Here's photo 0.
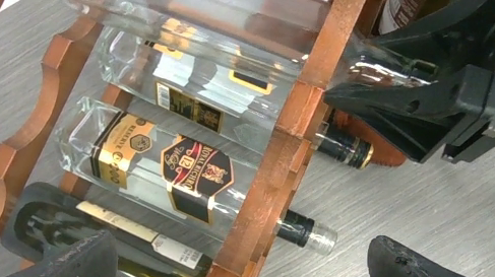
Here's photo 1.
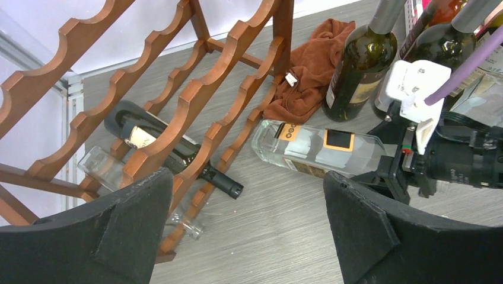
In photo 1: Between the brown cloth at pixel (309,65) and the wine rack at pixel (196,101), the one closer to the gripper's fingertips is the wine rack.
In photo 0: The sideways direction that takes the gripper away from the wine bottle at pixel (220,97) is right.
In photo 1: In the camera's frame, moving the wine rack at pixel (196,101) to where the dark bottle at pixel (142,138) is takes 14 centimeters to the left, 4 centimeters down and 17 centimeters forward.
